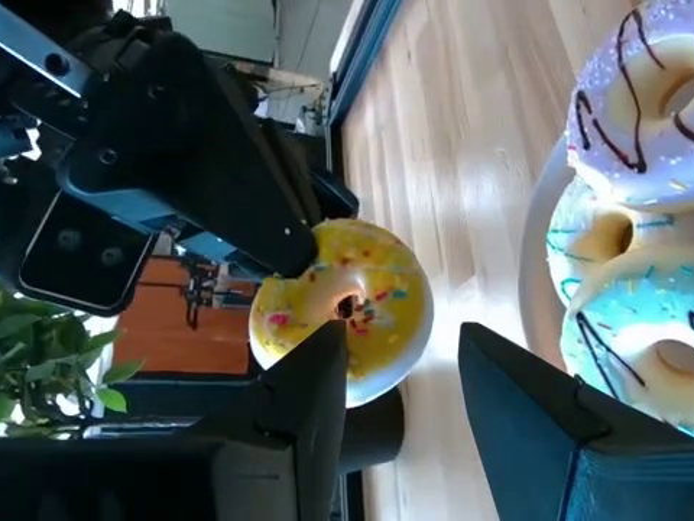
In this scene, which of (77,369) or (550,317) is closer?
(550,317)

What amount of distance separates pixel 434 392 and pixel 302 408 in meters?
0.360

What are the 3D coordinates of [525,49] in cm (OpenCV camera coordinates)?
(12.9, -15.2, 33.2)

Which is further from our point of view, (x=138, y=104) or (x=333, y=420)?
(x=138, y=104)

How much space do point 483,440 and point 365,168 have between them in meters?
0.587

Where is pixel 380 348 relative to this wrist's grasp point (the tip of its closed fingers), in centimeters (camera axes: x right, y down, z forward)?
(-0.7, 0.2, 1.0)

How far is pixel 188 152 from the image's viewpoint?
0.137 meters

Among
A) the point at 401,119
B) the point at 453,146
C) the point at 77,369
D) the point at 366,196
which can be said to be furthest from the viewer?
the point at 366,196

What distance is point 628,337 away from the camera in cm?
16.0

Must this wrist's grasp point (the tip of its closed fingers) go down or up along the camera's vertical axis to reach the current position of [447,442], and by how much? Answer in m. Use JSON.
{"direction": "down", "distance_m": 0.127}

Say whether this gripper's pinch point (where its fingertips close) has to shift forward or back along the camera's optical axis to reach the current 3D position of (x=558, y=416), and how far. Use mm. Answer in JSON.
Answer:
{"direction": "back", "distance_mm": 45}

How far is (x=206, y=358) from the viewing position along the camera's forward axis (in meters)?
3.349

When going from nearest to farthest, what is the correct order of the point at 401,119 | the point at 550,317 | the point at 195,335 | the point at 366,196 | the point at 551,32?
the point at 550,317 → the point at 551,32 → the point at 401,119 → the point at 366,196 → the point at 195,335

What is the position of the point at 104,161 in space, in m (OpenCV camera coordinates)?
(-0.071, -0.029, 0.140)

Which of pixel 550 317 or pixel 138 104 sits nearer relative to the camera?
pixel 138 104

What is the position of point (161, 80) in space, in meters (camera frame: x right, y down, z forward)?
(-0.055, -0.053, 0.141)

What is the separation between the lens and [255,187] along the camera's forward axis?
5.02 inches

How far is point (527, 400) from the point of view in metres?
0.071

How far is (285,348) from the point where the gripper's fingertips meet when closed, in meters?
0.034

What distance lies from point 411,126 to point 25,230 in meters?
0.411

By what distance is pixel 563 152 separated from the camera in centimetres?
25.3

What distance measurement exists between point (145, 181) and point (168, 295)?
338.0 centimetres

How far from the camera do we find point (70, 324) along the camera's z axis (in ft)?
1.181

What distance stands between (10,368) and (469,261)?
33.3cm

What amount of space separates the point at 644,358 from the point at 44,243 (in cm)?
22.3

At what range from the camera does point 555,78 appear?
297mm

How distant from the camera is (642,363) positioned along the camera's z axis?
164 mm
